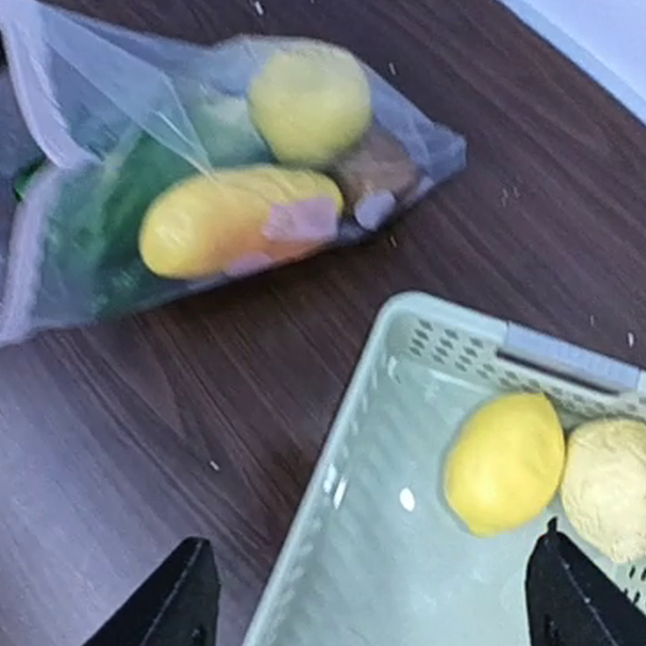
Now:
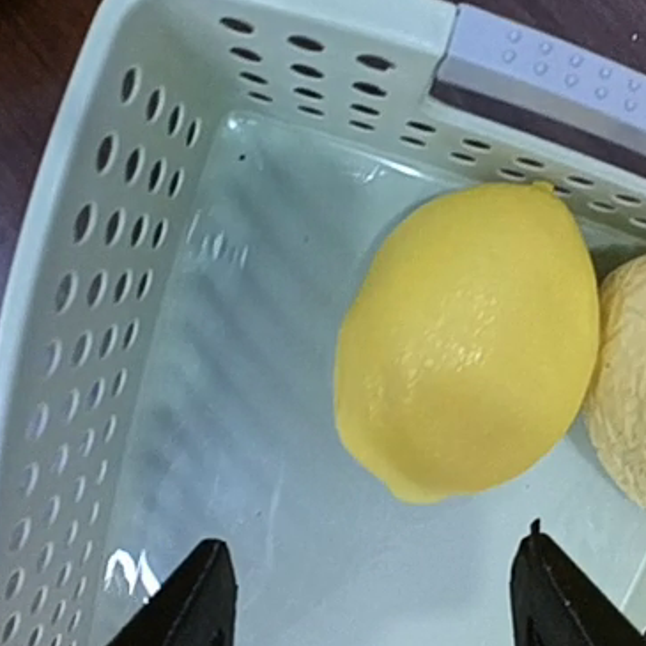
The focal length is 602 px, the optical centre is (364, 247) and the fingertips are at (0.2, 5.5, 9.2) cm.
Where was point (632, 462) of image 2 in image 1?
[582, 516]
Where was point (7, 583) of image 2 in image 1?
[295, 560]
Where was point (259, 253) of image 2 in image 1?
[404, 424]
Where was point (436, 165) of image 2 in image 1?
[490, 385]
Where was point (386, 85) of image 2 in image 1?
[478, 351]
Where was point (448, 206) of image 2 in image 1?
[495, 403]
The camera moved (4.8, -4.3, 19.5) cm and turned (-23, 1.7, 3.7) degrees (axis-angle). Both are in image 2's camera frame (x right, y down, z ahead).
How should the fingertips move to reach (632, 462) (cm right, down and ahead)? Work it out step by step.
Same point in image 1: (582, 516)
Lens distortion: too large to triangulate
Estimated depth ~ 13.5 cm
Right of the camera ~ 6.8 cm
Down from the camera ~ 5.4 cm
From the fingertips = (right, down, depth) - fingertips = (6.8, 5.4, 13.5) - (0.2, 5.5, 9.2) = (6.6, -0.1, 4.3) cm
Between the fingers? no
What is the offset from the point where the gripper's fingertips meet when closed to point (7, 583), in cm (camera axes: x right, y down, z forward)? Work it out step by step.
Same point in image 1: (295, 560)
Lens distortion: too large to triangulate
Estimated depth ~ 10.7 cm
Right of the camera ~ -8.3 cm
Down from the camera ~ 7.8 cm
From the fingertips = (right, down, depth) - fingertips = (-8.3, 7.8, 10.7) - (0.2, 5.5, 9.2) = (-8.5, 2.3, 1.5) cm
Between the fingers? no
